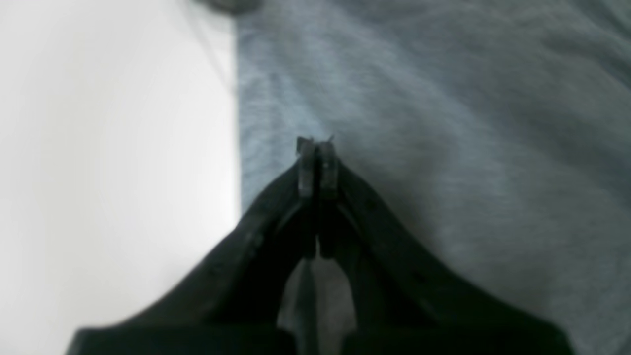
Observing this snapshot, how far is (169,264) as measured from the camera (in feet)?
0.479

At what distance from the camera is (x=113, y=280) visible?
144mm

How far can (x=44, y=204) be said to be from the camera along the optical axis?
0.491 ft

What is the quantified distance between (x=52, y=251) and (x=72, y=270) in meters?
0.016

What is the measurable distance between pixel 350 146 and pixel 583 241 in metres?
0.124

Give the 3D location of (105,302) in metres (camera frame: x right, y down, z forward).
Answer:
(-0.116, 0.066, 0.143)

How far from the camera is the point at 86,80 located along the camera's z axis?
0.535ft

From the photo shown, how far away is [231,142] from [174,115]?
0.039 metres

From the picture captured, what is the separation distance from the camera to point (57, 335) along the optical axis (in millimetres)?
140

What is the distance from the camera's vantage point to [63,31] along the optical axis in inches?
6.65

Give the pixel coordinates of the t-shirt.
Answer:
(419, 123)

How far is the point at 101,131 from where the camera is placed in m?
0.158

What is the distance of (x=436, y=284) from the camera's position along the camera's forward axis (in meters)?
0.056

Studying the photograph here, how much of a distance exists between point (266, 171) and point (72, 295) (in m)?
0.126

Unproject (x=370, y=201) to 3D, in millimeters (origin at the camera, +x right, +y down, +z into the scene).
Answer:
(15, 6, 82)
